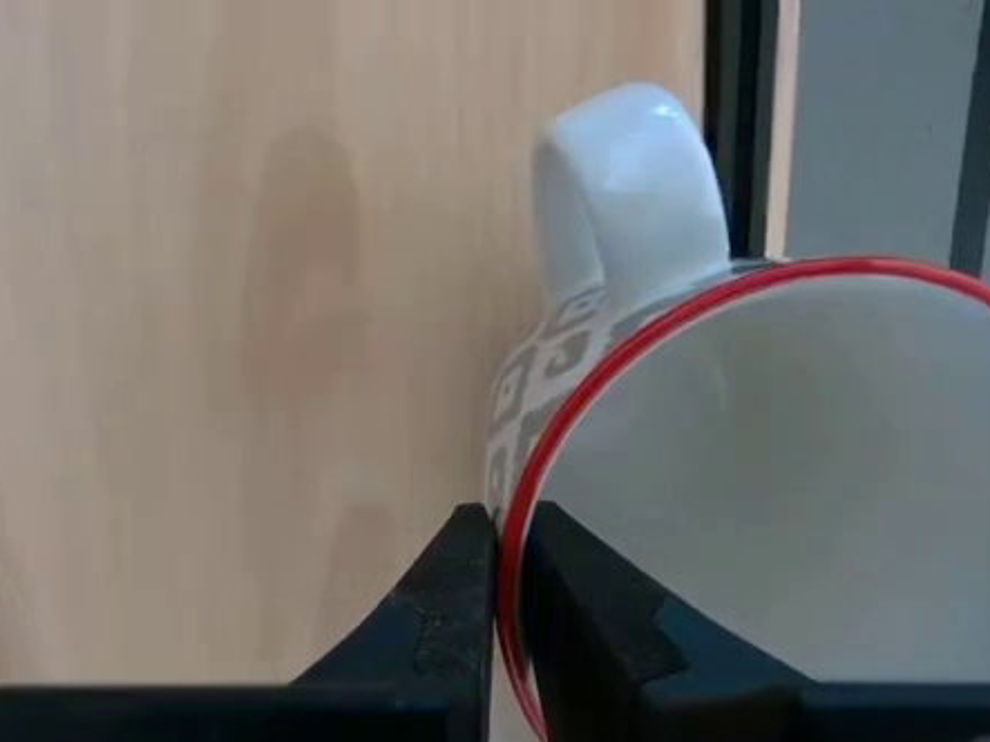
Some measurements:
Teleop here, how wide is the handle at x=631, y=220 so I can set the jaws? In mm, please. about 30 millimetres
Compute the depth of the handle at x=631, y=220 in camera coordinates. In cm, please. about 10.7 centimetres
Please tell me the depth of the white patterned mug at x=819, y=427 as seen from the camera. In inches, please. about 4.8 inches
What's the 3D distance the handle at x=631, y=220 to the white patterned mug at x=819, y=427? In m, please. about 0.051 metres
